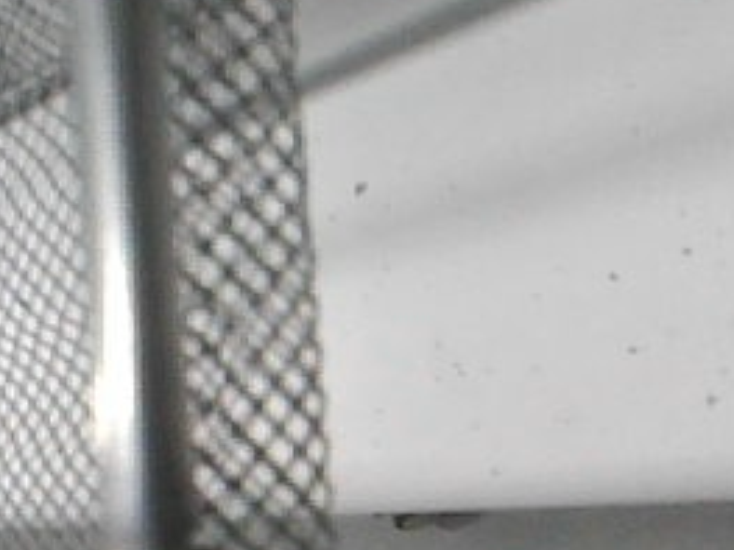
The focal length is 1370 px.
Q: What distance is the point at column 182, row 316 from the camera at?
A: 8.0 cm.
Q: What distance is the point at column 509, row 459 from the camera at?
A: 23.7 cm.
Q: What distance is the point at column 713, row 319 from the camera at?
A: 20.9 cm.
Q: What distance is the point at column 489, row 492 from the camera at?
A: 24.2 cm.
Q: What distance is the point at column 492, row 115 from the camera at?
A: 24.4 cm.
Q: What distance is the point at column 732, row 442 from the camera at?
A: 20.7 cm.
